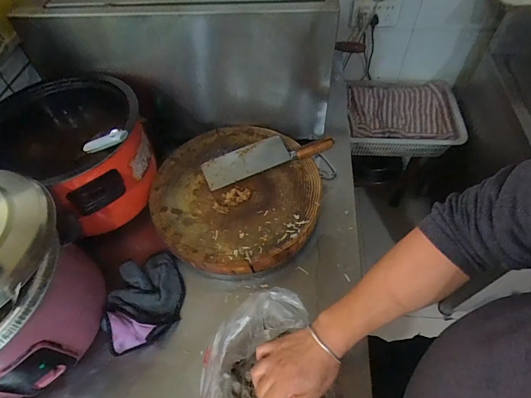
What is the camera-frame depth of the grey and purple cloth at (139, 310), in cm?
66.1
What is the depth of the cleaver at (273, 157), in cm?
80.2
